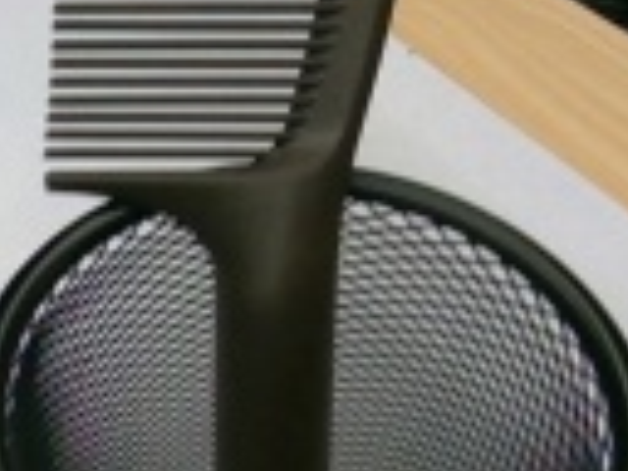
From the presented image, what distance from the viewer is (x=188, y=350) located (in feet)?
0.606

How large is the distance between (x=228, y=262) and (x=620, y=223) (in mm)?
246

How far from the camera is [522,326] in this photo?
16.6 centimetres

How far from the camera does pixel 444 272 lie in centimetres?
17.4

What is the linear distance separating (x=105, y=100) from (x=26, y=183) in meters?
0.228

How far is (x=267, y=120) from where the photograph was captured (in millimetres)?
96

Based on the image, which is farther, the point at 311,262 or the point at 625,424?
the point at 625,424

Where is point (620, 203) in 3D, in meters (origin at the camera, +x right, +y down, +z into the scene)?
(0.093, -0.009, 0.352)

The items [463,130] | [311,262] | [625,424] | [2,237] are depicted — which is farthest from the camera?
[463,130]

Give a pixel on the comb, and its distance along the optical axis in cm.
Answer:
(262, 193), 9.5 cm

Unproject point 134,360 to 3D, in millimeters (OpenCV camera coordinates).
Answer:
(-30, 21, 176)

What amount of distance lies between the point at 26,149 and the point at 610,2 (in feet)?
4.634

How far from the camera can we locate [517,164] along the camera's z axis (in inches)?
13.36

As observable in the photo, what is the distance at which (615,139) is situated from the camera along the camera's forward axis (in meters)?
0.379

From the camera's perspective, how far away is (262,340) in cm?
9.7

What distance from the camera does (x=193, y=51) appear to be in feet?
0.310

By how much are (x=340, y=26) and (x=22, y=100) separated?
0.262 meters
